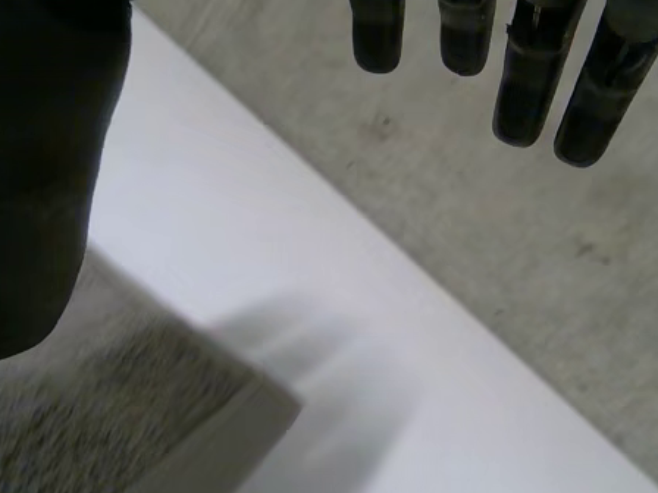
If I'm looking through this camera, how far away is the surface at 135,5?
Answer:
Somewhere near 60.9 cm.
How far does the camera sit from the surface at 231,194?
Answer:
About 43.1 cm from the camera.
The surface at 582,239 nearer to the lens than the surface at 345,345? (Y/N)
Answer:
N
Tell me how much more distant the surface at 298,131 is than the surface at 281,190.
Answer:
About 7.5 cm.
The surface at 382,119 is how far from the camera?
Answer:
Somewhere near 52.3 cm.
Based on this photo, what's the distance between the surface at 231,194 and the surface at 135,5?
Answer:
About 30.0 cm apart.
